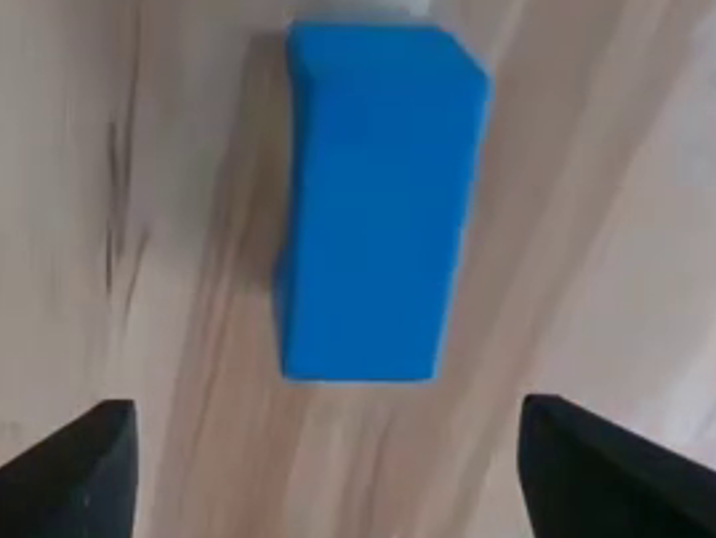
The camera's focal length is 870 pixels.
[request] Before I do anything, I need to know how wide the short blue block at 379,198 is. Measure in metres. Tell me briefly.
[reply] In reality, the short blue block at 379,198 is 0.031 m wide.
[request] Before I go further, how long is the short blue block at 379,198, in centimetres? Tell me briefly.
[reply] The span of the short blue block at 379,198 along its longest direction is 6.7 cm.
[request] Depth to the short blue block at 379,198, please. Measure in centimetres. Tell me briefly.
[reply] In camera coordinates, the short blue block at 379,198 has a depth of 14.7 cm.
